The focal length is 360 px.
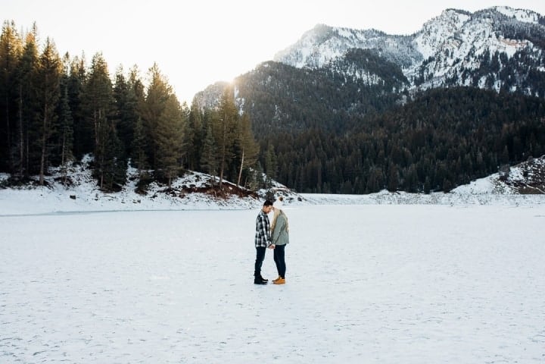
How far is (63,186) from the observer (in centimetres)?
4262

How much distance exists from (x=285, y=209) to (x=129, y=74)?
125 feet

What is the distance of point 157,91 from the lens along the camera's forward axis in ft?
179

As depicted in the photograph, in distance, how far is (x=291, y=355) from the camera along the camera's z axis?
5.19 meters

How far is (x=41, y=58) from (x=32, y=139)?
9677 millimetres

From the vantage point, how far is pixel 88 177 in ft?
153

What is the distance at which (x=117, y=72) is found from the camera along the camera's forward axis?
60094 millimetres

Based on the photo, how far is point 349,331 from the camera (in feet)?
20.3

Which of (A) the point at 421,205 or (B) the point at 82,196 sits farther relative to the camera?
(A) the point at 421,205

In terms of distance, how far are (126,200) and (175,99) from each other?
17347 millimetres

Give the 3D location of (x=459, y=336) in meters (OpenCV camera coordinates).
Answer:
(3.10, 2.56, 5.93)

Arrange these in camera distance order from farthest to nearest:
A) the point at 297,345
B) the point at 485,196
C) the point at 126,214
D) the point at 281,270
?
the point at 485,196 > the point at 126,214 > the point at 281,270 > the point at 297,345

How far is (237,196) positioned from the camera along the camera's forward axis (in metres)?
54.6

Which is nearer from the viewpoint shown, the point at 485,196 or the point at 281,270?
the point at 281,270

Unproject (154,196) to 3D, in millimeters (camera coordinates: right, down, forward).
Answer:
(-15718, 1971, 47625)

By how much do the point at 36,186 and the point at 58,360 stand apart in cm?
4203

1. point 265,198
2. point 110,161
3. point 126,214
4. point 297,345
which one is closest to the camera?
point 297,345

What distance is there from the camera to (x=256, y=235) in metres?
9.88

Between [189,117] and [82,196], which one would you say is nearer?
[82,196]

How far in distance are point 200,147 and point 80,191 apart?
22431mm

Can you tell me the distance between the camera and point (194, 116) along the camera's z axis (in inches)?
2653

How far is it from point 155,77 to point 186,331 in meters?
55.6

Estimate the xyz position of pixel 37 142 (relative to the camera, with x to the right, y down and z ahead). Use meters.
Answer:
(-26.42, -4.47, 40.09)
